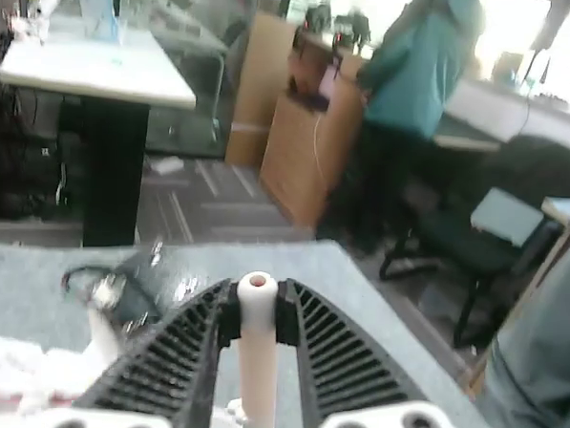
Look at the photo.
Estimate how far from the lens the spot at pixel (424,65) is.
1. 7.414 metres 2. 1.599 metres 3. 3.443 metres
2. 1.599 metres
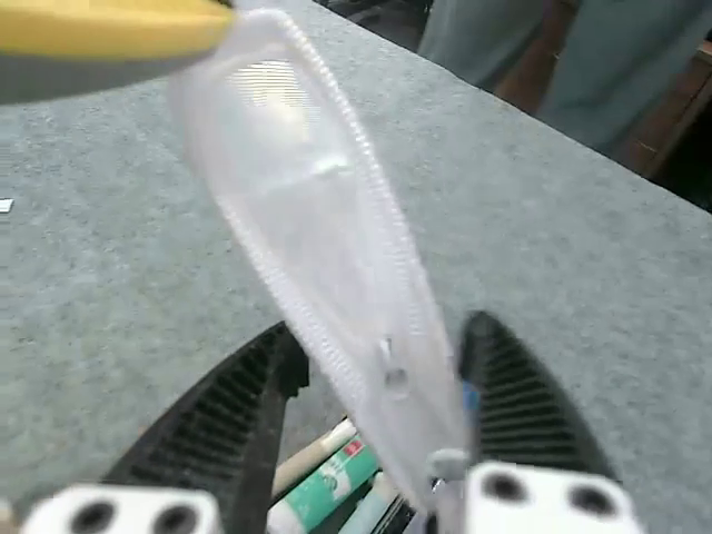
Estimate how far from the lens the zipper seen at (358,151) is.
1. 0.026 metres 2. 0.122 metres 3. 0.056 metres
2. 0.122 metres
